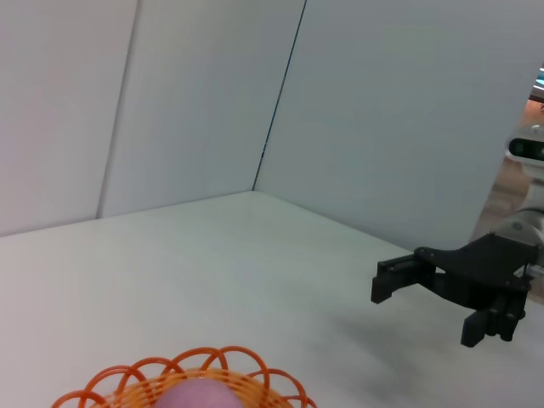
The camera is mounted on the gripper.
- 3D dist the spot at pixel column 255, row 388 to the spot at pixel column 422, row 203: 59.0 centimeters
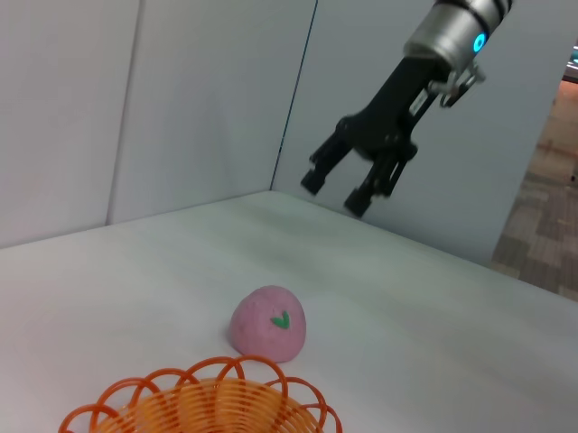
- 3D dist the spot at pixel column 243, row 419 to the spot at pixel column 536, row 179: 488.0 centimeters
